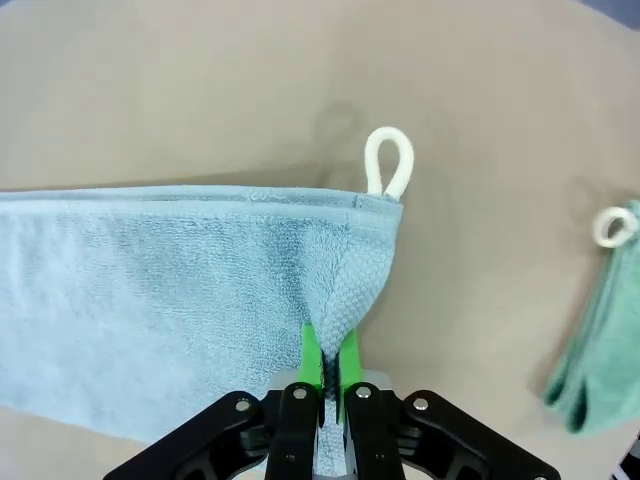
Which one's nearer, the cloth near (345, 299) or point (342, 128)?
the cloth near (345, 299)
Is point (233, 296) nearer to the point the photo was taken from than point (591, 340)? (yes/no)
yes
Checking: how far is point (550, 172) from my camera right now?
17.7 centimeters
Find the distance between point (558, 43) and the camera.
15.5 centimeters
